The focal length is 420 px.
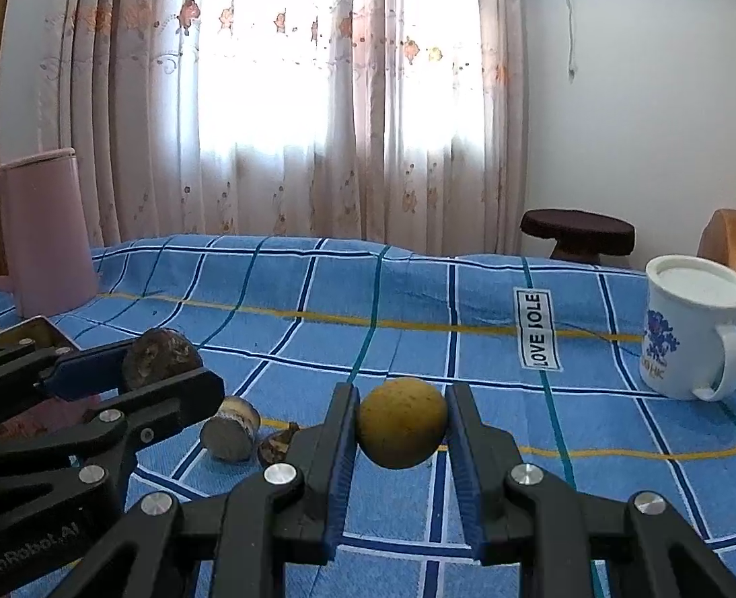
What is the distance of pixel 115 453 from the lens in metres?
0.093

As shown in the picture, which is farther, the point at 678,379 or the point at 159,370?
the point at 678,379

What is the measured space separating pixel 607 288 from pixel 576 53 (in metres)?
2.359

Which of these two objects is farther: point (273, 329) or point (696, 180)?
point (696, 180)

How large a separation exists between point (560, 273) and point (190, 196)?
42.28 inches

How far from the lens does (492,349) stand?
0.354 meters

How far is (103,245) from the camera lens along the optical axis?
982mm

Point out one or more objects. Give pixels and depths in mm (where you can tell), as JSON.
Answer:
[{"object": "jug", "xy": [34, 236]}, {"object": "dark fruit", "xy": [162, 357], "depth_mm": 142}, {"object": "round fruit", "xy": [402, 422], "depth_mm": 106}, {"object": "mug", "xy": [693, 337], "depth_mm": 234}]

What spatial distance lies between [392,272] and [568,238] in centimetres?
171.2

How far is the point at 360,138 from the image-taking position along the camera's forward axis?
1.468 metres

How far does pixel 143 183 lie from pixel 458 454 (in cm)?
120.7

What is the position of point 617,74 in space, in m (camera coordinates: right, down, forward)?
(1.413, -1.293, 1.789)

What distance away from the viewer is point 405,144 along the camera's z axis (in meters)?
1.691

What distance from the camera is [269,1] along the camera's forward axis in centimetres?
109.2

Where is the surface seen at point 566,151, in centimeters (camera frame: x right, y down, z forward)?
(118.8, -88.9, 216.9)

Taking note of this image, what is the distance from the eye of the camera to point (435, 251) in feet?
6.554

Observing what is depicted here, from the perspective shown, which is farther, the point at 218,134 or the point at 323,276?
the point at 218,134

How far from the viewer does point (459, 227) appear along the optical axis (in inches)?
82.80
